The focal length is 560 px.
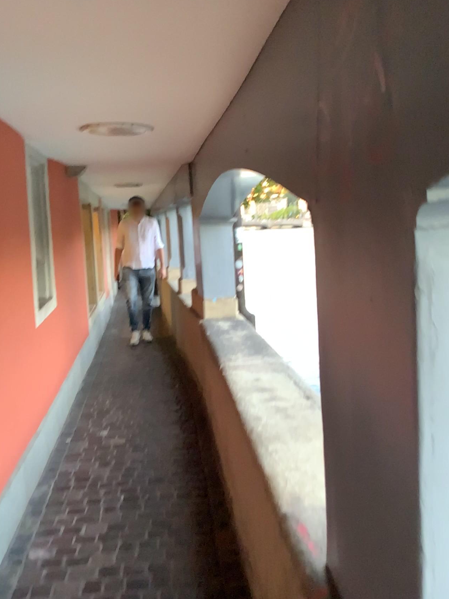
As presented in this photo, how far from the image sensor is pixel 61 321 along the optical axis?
13.9 feet

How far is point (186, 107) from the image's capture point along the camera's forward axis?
2578 millimetres

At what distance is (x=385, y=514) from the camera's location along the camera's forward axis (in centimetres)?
97

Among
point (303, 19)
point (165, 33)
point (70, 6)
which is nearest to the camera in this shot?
point (303, 19)

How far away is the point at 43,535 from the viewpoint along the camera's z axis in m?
2.64

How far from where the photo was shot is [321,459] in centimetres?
166

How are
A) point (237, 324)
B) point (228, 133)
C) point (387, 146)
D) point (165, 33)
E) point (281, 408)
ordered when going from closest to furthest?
point (387, 146), point (165, 33), point (281, 408), point (228, 133), point (237, 324)

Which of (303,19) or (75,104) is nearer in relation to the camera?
(303,19)

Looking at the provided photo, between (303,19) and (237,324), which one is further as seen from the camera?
(237,324)

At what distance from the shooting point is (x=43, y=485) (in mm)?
3144

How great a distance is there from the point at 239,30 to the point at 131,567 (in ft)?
6.93

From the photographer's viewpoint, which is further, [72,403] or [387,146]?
[72,403]

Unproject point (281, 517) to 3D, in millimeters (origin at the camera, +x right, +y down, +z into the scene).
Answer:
(164, 623, 1624)

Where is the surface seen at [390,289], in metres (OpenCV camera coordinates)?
(0.25, -0.01, 0.86)

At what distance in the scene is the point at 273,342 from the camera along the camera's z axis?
3.50m

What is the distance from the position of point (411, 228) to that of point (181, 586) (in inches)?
78.1

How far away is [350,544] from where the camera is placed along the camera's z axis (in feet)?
3.81

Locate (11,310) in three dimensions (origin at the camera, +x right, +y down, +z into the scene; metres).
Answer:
(-1.07, 0.06, 2.80)

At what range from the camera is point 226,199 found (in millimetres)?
4147

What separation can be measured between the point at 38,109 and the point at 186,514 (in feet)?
6.86

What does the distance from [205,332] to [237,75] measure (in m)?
2.47

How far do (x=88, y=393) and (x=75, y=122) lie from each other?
8.21 feet

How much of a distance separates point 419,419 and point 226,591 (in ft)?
5.60
